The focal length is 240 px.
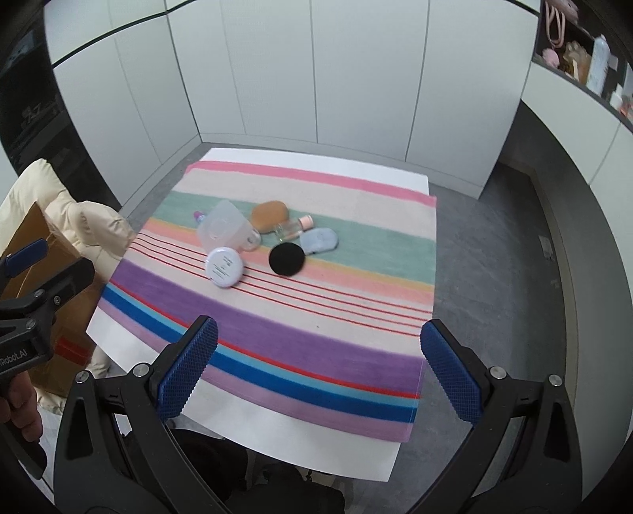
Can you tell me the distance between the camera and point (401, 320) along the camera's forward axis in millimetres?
300

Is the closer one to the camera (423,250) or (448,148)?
(423,250)

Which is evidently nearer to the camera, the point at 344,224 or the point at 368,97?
the point at 344,224

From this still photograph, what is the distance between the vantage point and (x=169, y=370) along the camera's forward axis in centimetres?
6.5

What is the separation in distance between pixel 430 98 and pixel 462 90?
0.150 meters

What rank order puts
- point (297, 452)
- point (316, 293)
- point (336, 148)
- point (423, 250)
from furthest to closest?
point (336, 148) → point (423, 250) → point (316, 293) → point (297, 452)

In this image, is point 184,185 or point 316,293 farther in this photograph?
point 184,185

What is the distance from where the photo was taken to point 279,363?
0.274 meters

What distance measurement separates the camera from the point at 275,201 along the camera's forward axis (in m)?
0.410

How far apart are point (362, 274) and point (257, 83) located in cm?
117.3

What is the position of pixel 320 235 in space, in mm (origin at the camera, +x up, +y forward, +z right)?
(20, 369, 4)

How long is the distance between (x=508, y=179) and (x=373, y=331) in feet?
5.114

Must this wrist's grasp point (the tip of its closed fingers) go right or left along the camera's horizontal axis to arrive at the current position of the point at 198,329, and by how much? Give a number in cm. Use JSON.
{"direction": "left", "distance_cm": 5.2}

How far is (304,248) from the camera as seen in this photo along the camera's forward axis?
36.0 centimetres

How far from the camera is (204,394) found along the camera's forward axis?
0.248 m

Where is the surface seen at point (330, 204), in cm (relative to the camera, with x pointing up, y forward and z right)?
(7.7, 42.3, 2.2)

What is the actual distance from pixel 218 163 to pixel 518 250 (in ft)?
4.137

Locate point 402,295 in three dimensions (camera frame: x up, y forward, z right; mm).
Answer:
(-65, 320, 118)

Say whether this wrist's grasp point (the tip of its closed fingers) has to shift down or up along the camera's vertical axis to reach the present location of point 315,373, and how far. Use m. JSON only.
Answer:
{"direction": "down", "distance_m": 0.113}

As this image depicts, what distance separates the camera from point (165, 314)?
0.310m

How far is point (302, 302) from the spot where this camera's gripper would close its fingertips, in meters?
0.197

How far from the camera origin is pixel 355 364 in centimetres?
27.0

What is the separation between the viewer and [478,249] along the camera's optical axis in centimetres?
89.3

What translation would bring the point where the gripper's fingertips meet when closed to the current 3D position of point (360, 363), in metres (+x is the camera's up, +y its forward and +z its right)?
(-0.104, 0.141, 0.051)

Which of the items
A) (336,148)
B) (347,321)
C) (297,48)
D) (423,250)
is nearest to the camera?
(347,321)

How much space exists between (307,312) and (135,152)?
138.6 cm

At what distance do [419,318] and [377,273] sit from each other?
8.8cm
